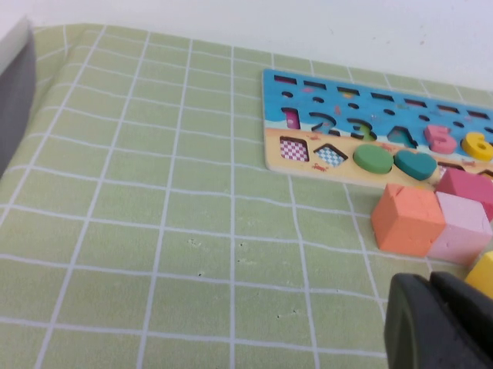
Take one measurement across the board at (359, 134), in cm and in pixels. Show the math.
Real span: about 20.2 cm
Edges: (264, 118), (469, 154)
Span in the image = sqrt((469 - 264)^2 + (154 - 118)^2) = 208 px
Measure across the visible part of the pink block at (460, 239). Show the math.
Real span: about 4.7 cm
Edges: (457, 263), (466, 198)
Span in the image = sqrt((466 - 457)^2 + (263 - 198)^2) = 66 px
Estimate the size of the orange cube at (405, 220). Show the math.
Real span: about 5.1 cm
Edges: (372, 214), (444, 227)
Span in the image = sqrt((444 - 372)^2 + (227 - 214)^2) = 73 px
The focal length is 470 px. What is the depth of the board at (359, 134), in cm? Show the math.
Distance from the camera = focal length * real span / span in the image = 470 * 20.2 / 208 = 45.6 cm
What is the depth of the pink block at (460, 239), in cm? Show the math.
Distance from the camera = focal length * real span / span in the image = 470 * 4.7 / 66 = 33.5 cm
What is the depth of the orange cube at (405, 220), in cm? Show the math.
Distance from the camera = focal length * real span / span in the image = 470 * 5.1 / 73 = 32.8 cm
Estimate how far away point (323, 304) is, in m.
0.284
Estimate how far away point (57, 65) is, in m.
0.494
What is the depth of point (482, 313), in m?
0.093
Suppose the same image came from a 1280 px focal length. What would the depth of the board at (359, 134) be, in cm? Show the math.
Distance from the camera = focal length * real span / span in the image = 1280 * 20.2 / 208 = 124.3 cm
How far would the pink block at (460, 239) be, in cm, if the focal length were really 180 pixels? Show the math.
Distance from the camera = focal length * real span / span in the image = 180 * 4.7 / 66 = 12.8 cm
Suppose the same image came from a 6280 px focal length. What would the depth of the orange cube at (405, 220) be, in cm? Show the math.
Distance from the camera = focal length * real span / span in the image = 6280 * 5.1 / 73 = 438.7 cm
